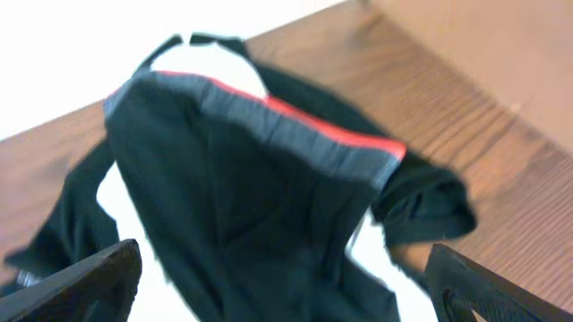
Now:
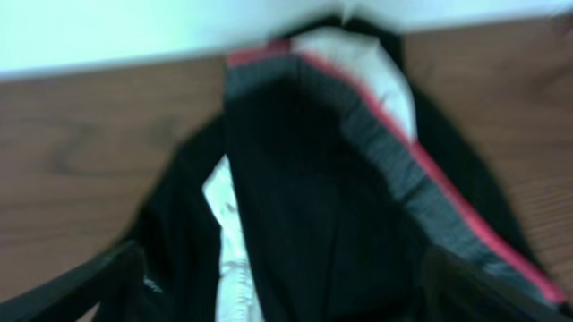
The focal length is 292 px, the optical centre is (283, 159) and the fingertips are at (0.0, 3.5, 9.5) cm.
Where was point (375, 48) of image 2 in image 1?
[219, 49]
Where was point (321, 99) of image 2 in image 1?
[174, 89]
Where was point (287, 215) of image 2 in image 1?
[170, 180]
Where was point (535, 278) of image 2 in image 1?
[382, 146]
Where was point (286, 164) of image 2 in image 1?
[162, 145]
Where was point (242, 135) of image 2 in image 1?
[122, 139]
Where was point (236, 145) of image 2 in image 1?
[120, 147]
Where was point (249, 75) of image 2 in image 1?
[118, 96]
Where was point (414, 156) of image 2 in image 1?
[267, 105]
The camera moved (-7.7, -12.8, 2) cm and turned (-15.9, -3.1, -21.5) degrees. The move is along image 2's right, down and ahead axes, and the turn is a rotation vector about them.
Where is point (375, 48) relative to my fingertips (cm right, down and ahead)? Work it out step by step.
Match in image 1: (219, 49)
Lens distortion: small
Without the rotation = (219, 49) rotated by (15.9, 3.1, 21.5) degrees = (294, -71)
Shift in y = -71 - 48 = -119 px
Pixels from centre = -71 - 159 = -230 px
Depth = (focal length · move down - pixels from centre · move ahead) / shift = (292 · (-12.8) - (-230) · 2) / (-119) = (-3737.6 - (-460)) / (-119) = -3277.6 / (-119) = 27.5 cm
Right of the camera = (x - centre x) · depth / focal length = (375 - 283) · 27.5 / 292 = 8.7 cm
Down from the camera = (y - centre y) · depth / focal length = (48 - 159) · 27.5 / 292 = -10.5 cm
From the fingertips = (right, down, depth) - fingertips = (8.7, -10.5, 27.5) - (0.0, 3.5, 9.5) = (8.7, -14.0, 18.0) cm
Would closing now pinch that exact spot? no
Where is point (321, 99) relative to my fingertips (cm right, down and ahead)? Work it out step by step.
Match in image 1: (174, 89)
Lens distortion: small
Without the rotation = (174, 89) rotated by (15.9, 3.1, 21.5) degrees = (231, -40)
Shift in y = -40 - 99 = -139 px
Pixels from centre = -40 - 159 = -199 px
Depth = (focal length · move down - pixels from centre · move ahead) / shift = (292 · (-12.8) - (-199) · 2) / (-139) = (-3737.6 - (-398)) / (-139) = -3339.6 / (-139) = 24.0 cm
Right of the camera = (x - centre x) · depth / focal length = (321 - 283) · 24.0 / 292 = 3.1 cm
Down from the camera = (y - centre y) · depth / focal length = (99 - 159) · 24.0 / 292 = -4.9 cm
From the fingertips = (right, down, depth) - fingertips = (3.1, -4.9, 24.0) - (0.0, 3.5, 9.5) = (3.1, -8.4, 14.5) cm
Would closing now pinch that exact spot? no
